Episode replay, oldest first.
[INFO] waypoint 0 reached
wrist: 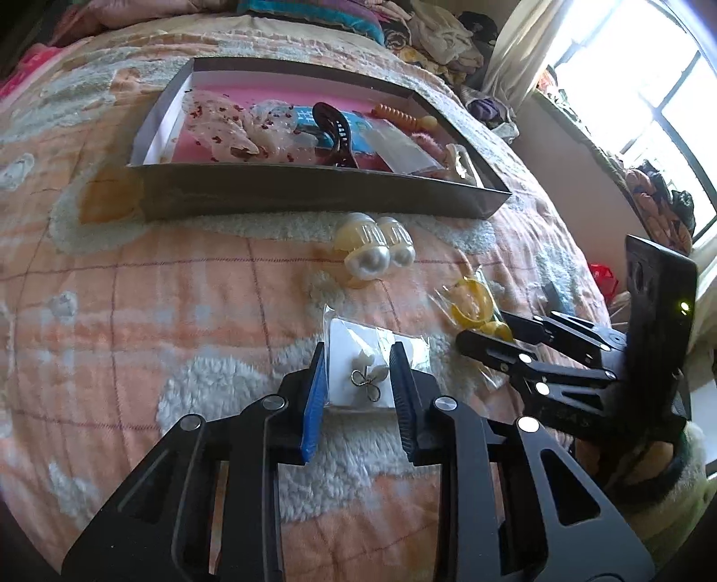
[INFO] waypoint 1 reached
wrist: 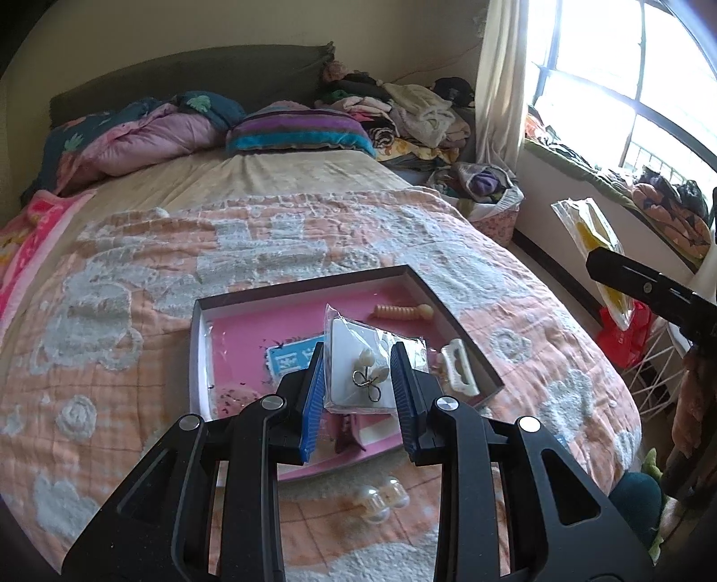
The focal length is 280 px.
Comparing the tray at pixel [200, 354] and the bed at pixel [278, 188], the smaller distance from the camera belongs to the tray.
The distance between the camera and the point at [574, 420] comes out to 258 mm.
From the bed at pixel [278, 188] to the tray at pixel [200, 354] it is 528 mm.
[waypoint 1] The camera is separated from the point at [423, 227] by 585 mm.
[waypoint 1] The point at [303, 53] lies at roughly 1367 mm from the camera.
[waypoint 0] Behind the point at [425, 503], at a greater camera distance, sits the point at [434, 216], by 110 mm.
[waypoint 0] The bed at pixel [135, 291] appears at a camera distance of 102 mm.
